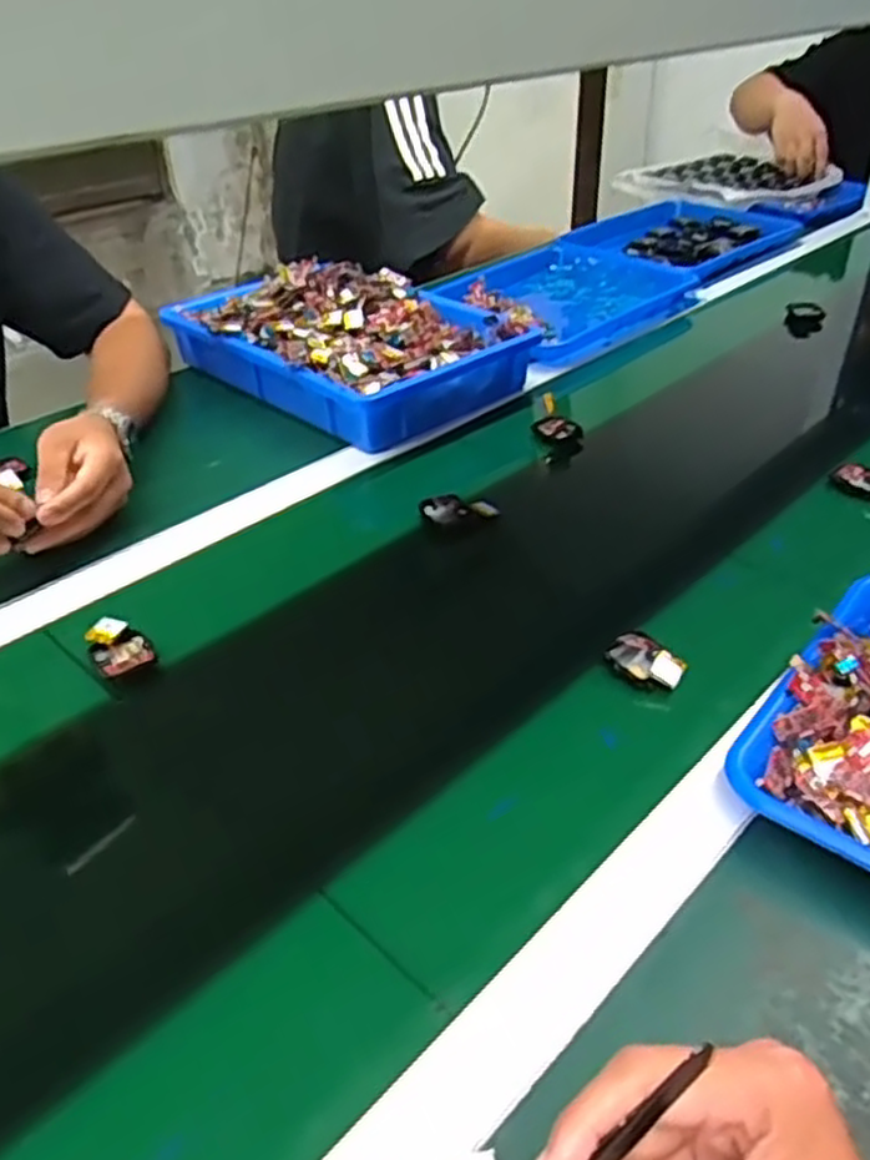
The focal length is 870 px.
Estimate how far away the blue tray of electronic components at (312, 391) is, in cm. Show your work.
Opposite edges: (161, 317), (543, 334)
Real size ≈ 42.1 cm
Size in the image = sqrt((543 - 161)^2 + (334 - 317)^2) = 382 px
Depth = focal length * real size / size in the image = 870 * 42.1 / 382 = 95.9 cm
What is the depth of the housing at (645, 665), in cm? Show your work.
Opposite edges: (613, 641), (679, 685)
Real size ≈ 5.1 cm
Size in the image = sqrt((679 - 613)^2 + (685 - 641)^2) = 79 px
Depth = focal length * real size / size in the image = 870 * 5.1 / 79 = 56.2 cm
